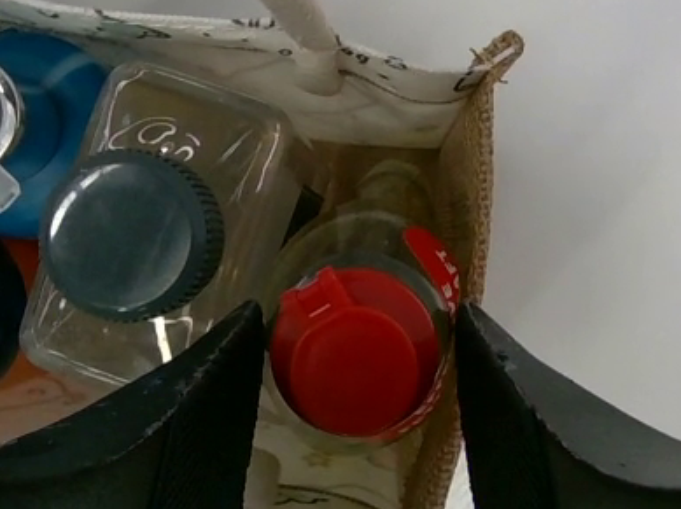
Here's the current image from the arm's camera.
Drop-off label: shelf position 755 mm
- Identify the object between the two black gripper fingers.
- It is a clear bottle with a red cap.
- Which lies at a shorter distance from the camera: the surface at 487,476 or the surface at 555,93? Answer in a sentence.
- Out of the surface at 487,476 and the surface at 555,93, closest to the camera is the surface at 487,476.
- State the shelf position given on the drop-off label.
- The shelf position is 755 mm.
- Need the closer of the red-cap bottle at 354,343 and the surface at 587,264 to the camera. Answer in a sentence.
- Looking at the red-cap bottle at 354,343 and the surface at 587,264, the camera sits closer to the red-cap bottle at 354,343.
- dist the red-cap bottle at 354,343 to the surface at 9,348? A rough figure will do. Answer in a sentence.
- The straight-line distance between the red-cap bottle at 354,343 and the surface at 9,348 is 12 centimetres.
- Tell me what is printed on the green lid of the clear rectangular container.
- The clear rectangular container's lid is dark grey rather than green, and no printing is visible on it.
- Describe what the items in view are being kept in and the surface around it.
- The items sit in a fabric-lined basket or bag with a woven, burlap-like edge, against a plain whitish surface.
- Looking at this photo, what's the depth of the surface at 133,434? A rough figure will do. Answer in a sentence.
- The estimated depth of the surface at 133,434 from the camera is 8 centimetres.
